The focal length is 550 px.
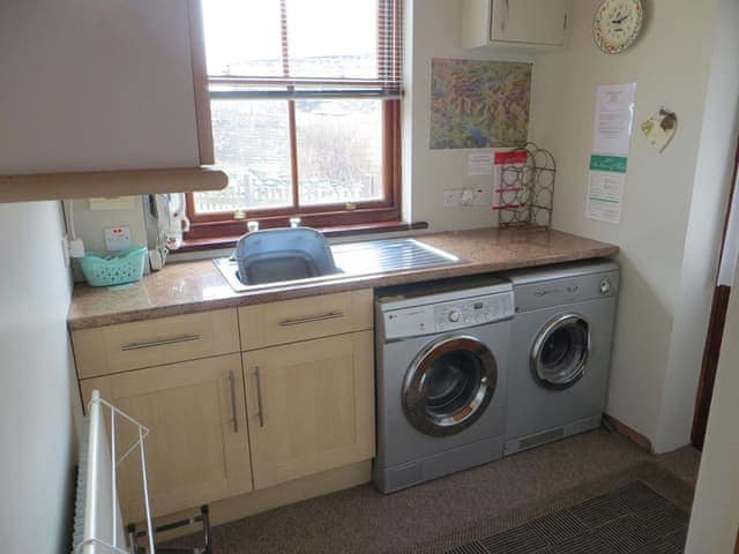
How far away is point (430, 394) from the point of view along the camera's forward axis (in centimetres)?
227

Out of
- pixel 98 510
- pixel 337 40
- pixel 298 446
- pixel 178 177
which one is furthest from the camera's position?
pixel 337 40

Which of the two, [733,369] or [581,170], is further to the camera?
[581,170]

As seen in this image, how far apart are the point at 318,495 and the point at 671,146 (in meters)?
2.02

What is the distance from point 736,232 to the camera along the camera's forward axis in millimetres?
2207

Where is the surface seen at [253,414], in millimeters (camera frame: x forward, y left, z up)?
(1982, 422, -502)

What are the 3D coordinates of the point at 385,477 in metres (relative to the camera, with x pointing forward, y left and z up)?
(2.21, -0.06, -0.81)

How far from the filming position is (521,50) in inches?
104

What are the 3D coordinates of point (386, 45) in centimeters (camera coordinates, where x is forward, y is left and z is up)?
(259, -8, 110)

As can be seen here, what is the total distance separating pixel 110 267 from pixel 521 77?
2.15 m

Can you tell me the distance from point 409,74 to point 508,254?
98 cm

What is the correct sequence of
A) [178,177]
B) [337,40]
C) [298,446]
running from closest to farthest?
1. [178,177]
2. [298,446]
3. [337,40]

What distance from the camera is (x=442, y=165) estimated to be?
9.02 ft

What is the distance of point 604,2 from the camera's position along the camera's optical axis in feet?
7.81

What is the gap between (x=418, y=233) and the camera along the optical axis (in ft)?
9.12

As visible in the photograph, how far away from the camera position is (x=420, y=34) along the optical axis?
8.32 feet

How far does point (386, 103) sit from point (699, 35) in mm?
1321

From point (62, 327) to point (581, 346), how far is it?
210 centimetres

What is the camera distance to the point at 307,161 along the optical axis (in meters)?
2.59

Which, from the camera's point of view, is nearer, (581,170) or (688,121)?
(688,121)

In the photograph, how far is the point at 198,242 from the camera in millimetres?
2404

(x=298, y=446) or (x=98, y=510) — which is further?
(x=298, y=446)

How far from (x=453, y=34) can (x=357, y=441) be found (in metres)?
1.92
